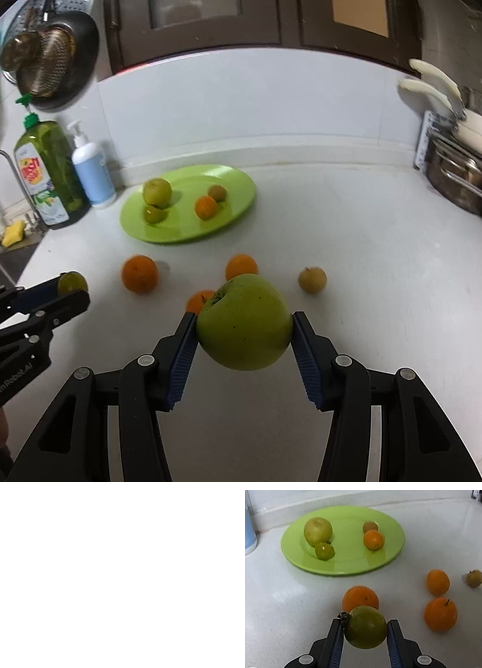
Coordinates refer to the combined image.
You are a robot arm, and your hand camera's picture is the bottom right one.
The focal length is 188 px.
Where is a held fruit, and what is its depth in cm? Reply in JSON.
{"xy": [360, 597], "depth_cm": 20.2}
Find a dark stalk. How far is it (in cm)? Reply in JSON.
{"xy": [343, 617], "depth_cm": 11.6}
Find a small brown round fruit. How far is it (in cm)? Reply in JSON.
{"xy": [370, 527], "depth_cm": 32.6}
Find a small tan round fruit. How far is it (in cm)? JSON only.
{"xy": [474, 578], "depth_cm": 25.1}
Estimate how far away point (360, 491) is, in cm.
42.0
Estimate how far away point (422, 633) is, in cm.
20.8
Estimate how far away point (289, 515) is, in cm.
37.9
